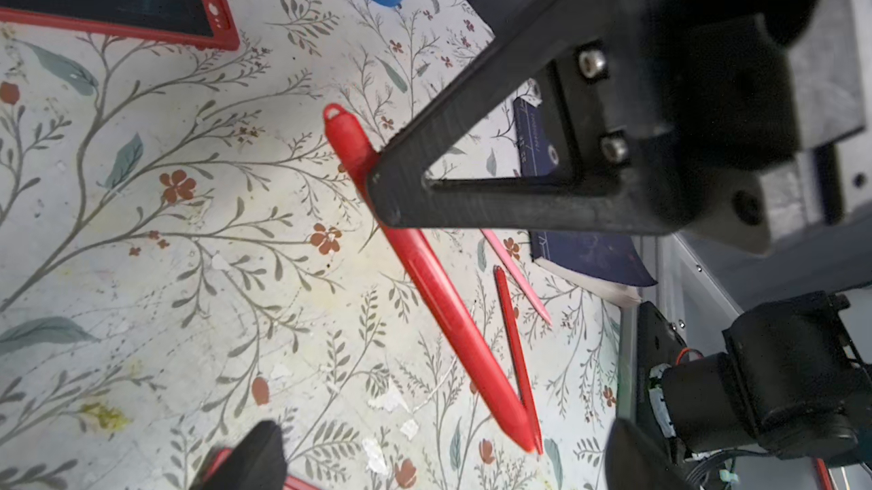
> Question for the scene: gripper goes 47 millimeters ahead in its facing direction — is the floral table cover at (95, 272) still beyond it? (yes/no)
yes
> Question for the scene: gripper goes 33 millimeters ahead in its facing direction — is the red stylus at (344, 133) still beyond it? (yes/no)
yes
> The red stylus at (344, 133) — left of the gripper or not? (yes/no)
yes
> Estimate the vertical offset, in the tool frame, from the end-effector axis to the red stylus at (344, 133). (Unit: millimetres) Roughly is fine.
up by 46
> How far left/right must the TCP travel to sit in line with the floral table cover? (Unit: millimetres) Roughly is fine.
left by 131
